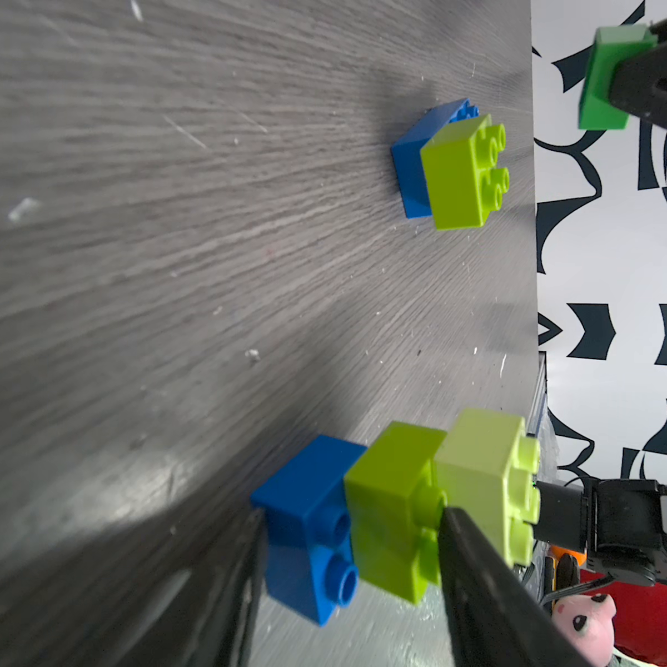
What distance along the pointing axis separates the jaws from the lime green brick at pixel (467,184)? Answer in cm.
7.3 cm
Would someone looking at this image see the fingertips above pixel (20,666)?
yes
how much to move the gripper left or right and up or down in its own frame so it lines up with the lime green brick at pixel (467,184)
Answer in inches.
1.8 in to the right; 2.8 in up
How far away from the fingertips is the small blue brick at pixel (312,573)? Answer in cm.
1.4 cm
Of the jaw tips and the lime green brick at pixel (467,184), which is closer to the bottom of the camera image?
the jaw tips
